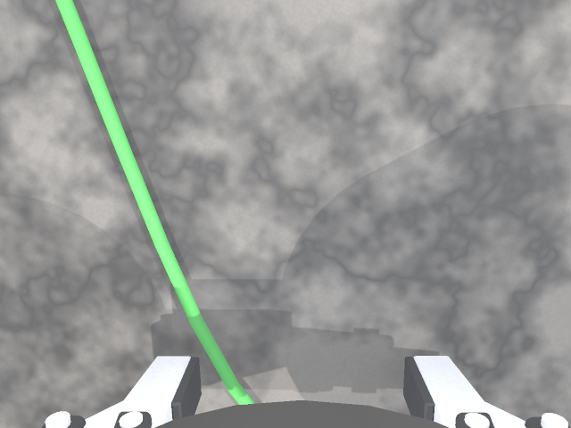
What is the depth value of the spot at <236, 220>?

11.3 centimeters

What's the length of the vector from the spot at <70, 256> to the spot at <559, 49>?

12.8 centimeters

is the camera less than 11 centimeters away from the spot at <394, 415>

Yes

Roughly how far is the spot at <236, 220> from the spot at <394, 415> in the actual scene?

7.4 centimeters

